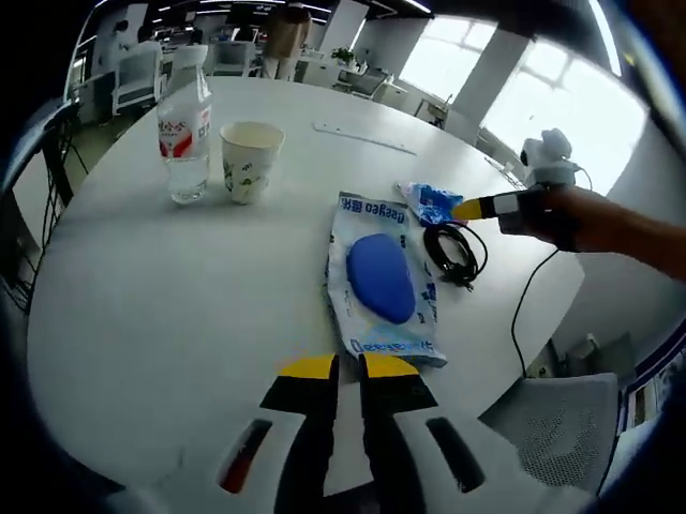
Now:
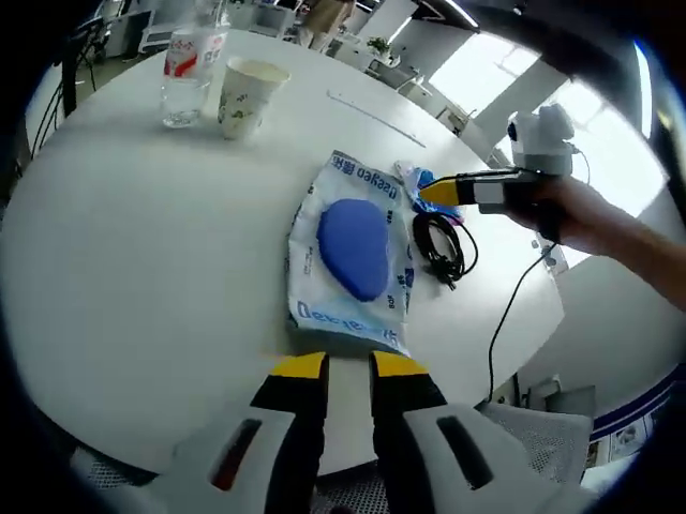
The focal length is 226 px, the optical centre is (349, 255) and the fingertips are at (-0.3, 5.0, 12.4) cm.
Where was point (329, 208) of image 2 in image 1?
[351, 250]
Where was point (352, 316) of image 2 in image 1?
[394, 339]
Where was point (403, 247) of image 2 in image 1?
[421, 266]
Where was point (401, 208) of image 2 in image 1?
[411, 229]
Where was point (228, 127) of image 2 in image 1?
[240, 194]
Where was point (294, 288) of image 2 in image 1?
[344, 330]
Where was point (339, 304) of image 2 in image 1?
[380, 332]
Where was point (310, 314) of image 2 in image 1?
[362, 347]
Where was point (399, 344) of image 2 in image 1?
[435, 351]
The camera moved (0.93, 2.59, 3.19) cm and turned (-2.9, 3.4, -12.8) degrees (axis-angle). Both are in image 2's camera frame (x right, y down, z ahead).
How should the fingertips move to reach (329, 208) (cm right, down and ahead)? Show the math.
Same point in image 1: (351, 250)
Lens distortion: small
With the camera's turn undone = (351, 250) rotated by (2.9, -3.4, 12.8) degrees = (340, 238)
Parallax in y = 238 - 208 = 30 px
Pixels from centre = 238 - 255 = -17 px
Depth = (focal length * move down - pixels from centre * move ahead) / parallax = (226 * 2.59 - (-17) * 3.19) / 30 = (585.34 - (-54.23)) / 30 = 639.57 / 30 = 21.3 cm
Right of the camera = (x - centre x) * depth / focal length = (329 - 349) * 21.3 / 226 = -1.9 cm
Down from the camera = (y - centre y) * depth / focal length = (208 - 255) * 21.3 / 226 = -4.4 cm
Offset = (right, down, depth) - fingertips = (-1.9, -4.4, 21.3) - (-0.3, 5.0, 12.4) = (-1.6, -9.4, 8.9) cm
Would closing now pinch that exact spot? no
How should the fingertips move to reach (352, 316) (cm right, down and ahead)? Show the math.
Same point in image 1: (394, 339)
Lens distortion: too large to triangulate
Depth by eye ~ 16.3 cm
Right of the camera = (x - centre x) * depth / focal length = (352 - 349) * 16.3 / 226 = 0.2 cm
Down from the camera = (y - centre y) * depth / focal length = (316 - 255) * 16.3 / 226 = 4.4 cm
Offset = (right, down, depth) - fingertips = (0.2, 4.4, 16.3) - (-0.3, 5.0, 12.4) = (0.5, -0.6, 3.9) cm
Would closing now pinch that exact spot? no
